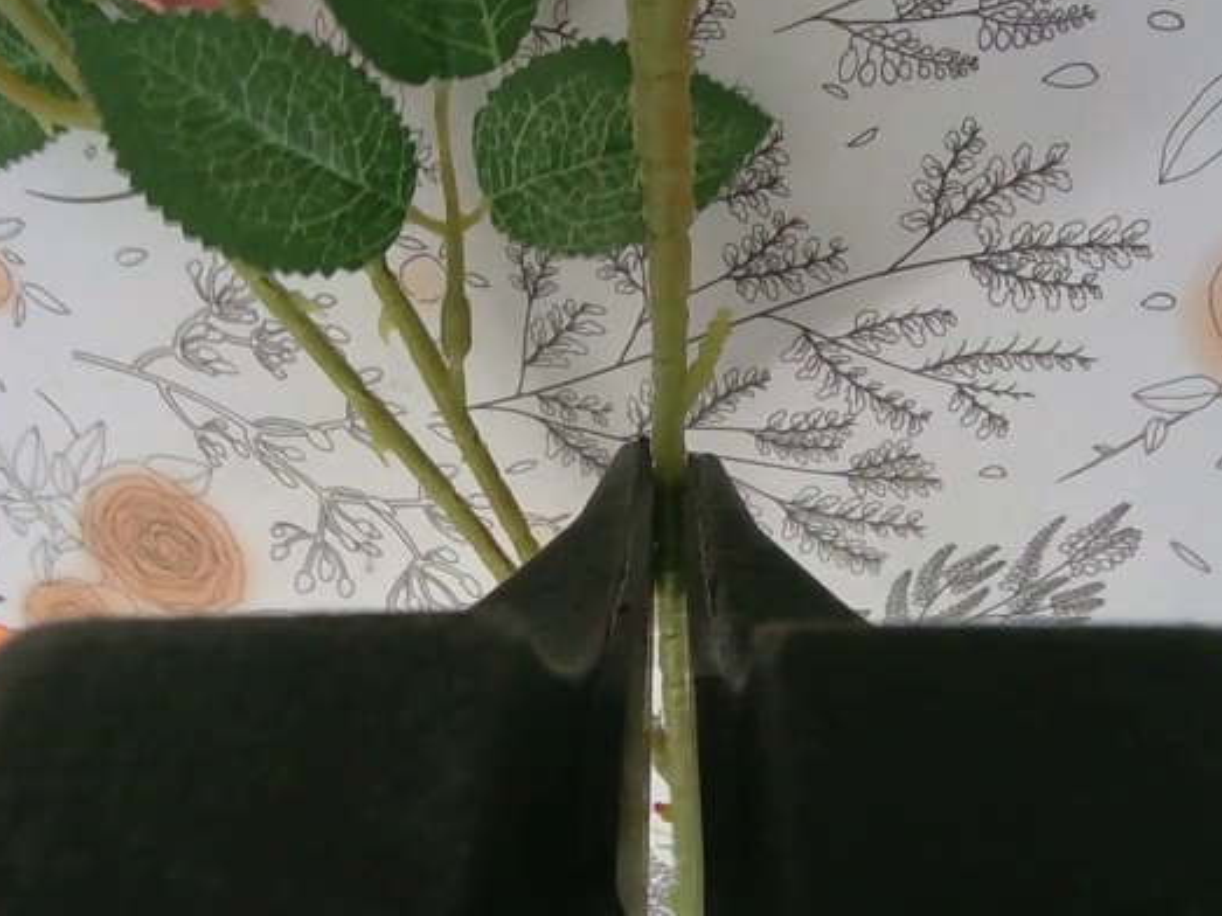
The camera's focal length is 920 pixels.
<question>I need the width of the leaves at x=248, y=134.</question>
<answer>Maybe 2.6cm.</answer>
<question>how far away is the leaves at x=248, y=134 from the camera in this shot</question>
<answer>10.8cm, roughly.</answer>
